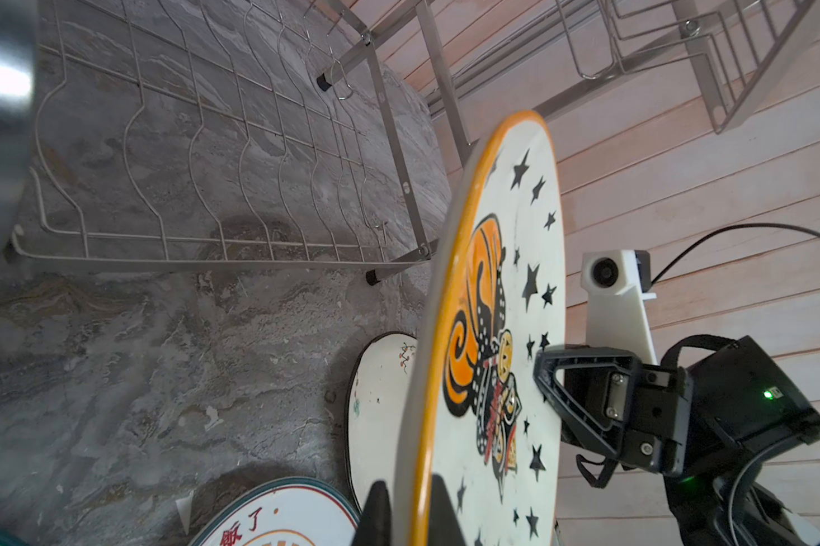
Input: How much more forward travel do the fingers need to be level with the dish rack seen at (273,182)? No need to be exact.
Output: 27cm
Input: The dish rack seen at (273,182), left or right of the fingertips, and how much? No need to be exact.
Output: left 12cm
